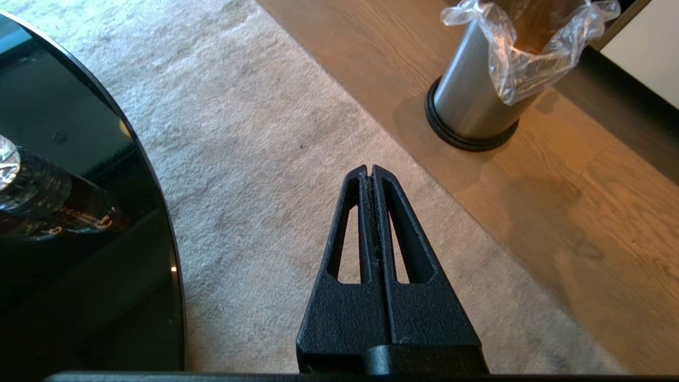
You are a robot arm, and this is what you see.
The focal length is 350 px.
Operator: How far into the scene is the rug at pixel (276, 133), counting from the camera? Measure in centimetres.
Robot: ~83.7 cm
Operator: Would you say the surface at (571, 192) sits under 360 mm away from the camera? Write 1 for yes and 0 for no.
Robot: 0
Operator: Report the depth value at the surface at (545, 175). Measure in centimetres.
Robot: ~81.1 cm
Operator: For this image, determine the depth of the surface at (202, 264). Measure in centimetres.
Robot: ~73.3 cm
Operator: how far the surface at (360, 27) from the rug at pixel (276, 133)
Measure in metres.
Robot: ~0.408 m
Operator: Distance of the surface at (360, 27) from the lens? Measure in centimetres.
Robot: ~96.5 cm
